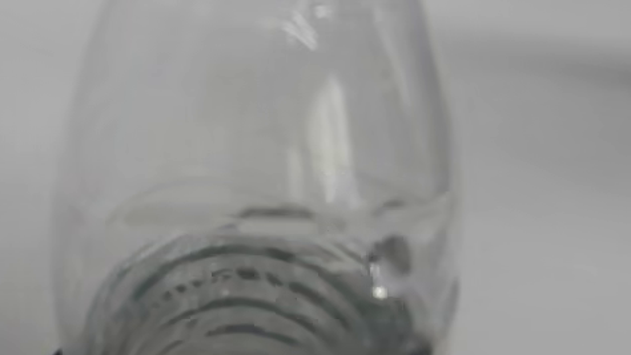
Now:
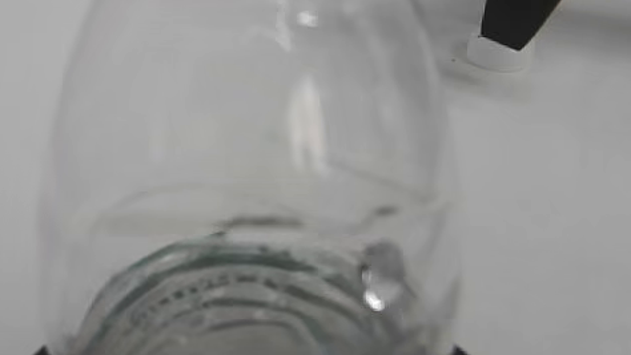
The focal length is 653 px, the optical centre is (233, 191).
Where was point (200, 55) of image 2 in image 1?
[22, 71]
